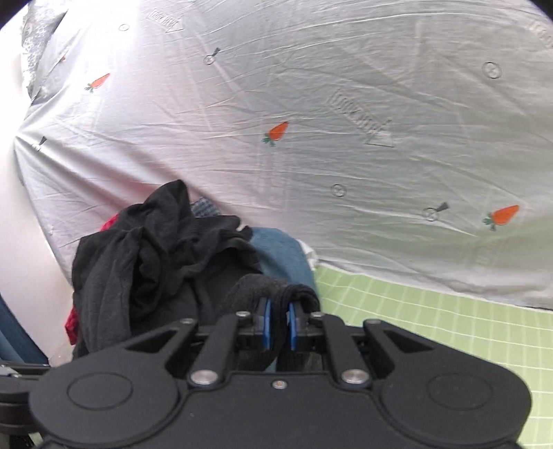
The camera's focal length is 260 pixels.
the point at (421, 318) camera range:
40 cm
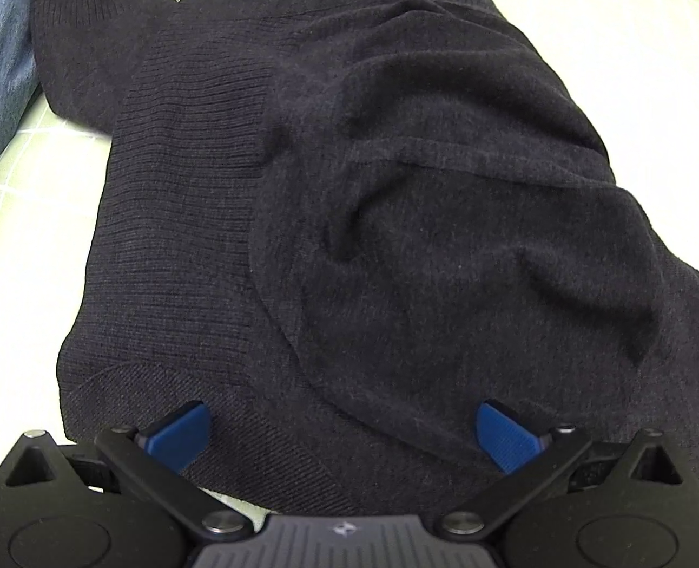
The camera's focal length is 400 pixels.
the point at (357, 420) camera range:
15 cm
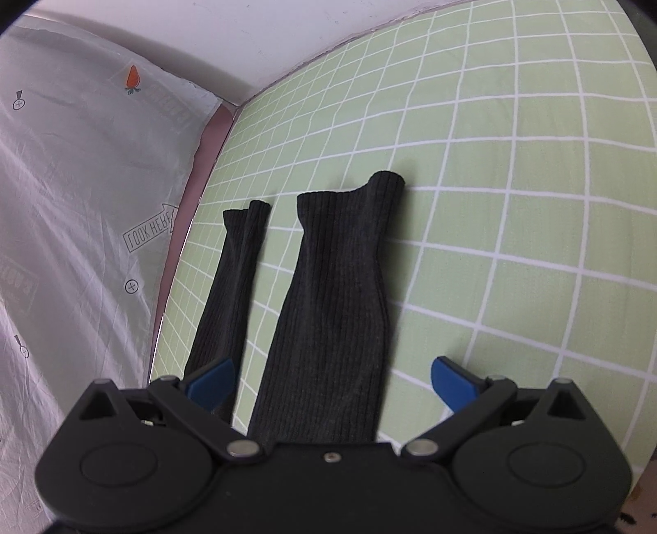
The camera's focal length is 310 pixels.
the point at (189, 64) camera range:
44 cm
